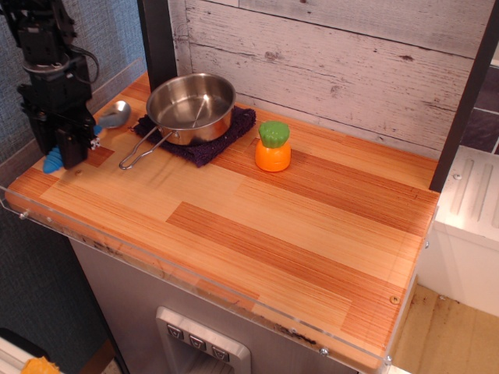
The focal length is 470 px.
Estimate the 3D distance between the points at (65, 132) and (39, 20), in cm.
10.1
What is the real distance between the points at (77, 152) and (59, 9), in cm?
14.5
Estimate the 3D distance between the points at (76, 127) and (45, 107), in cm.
3.3
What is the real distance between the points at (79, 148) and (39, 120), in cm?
4.7
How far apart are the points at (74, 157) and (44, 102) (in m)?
0.063
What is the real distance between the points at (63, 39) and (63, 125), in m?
0.089
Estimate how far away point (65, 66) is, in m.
0.428
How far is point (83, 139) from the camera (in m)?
0.456
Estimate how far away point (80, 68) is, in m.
0.450
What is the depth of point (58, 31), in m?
0.420
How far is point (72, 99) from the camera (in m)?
0.457
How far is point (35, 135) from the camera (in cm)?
48.5
